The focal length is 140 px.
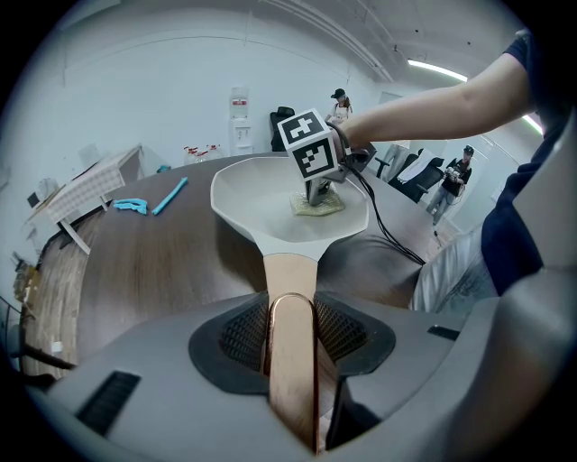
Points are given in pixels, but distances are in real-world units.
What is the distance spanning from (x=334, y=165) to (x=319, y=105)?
3566mm

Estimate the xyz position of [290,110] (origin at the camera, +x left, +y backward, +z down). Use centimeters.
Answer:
(-2.4, -204.8, -216.2)

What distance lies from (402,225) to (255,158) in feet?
1.60

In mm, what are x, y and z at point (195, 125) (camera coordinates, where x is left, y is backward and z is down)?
(1400, -1499, -1522)

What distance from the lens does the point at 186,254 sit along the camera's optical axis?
8.36 inches

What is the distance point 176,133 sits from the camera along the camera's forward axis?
55.22 inches

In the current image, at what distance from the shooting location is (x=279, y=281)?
0.356 ft

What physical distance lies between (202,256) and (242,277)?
3.40 inches

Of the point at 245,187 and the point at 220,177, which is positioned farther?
the point at 245,187

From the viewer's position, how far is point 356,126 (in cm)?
19.2

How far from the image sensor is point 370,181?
59.1cm

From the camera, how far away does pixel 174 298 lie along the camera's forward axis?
15.8cm

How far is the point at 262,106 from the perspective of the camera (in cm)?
189.2

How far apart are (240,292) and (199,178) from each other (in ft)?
1.39

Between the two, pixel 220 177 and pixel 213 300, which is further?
pixel 220 177

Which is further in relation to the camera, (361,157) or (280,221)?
(280,221)

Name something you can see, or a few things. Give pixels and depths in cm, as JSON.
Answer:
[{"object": "cloth", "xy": [318, 205], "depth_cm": 31.5}]

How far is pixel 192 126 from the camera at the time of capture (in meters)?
1.49
